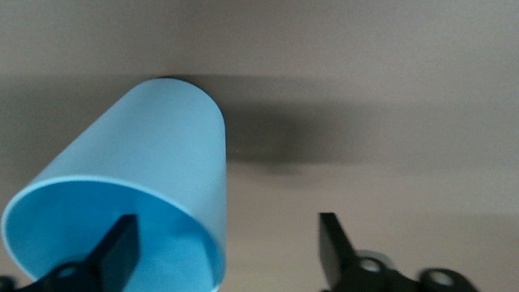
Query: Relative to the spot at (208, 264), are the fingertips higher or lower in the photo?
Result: higher
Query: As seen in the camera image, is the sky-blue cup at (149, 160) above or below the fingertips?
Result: above
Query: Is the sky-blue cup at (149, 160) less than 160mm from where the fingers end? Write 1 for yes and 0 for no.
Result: 1
